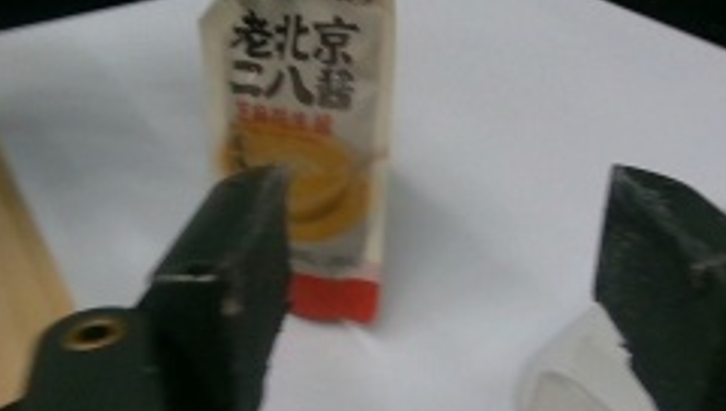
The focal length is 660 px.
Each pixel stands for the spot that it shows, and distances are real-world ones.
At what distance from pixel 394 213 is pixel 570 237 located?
9.4cm

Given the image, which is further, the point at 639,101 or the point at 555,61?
the point at 555,61

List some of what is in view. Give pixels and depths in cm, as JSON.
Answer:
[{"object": "pouch", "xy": [307, 98], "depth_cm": 25.2}]

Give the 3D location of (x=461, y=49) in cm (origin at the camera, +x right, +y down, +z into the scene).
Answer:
(7.7, -12.2, 51.0)

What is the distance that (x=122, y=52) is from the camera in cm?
51.4

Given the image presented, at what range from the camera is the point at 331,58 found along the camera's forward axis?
0.244 m

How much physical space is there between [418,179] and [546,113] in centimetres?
11.3

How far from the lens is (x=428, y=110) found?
1.450 feet

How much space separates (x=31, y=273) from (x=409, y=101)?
10.05 inches

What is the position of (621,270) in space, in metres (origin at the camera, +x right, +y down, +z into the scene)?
(0.038, 0.009, 0.095)

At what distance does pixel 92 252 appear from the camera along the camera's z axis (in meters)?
0.340

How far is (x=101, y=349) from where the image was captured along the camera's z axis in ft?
0.216

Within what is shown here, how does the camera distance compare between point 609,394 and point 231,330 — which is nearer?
point 231,330

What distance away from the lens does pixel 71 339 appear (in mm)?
68

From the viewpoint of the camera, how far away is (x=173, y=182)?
0.384 meters

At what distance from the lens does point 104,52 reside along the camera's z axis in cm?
51.4

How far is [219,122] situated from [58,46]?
0.330 metres

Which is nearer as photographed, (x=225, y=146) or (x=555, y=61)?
(x=225, y=146)
